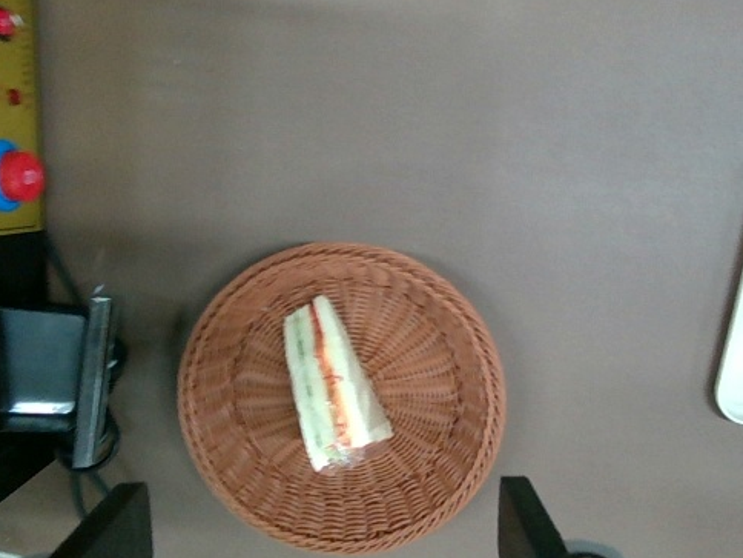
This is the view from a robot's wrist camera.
What's the basket's width? (in metres) Digits only.
=> 0.290
Which of these is closer to the viewer: the basket or the sandwich?
=> sandwich
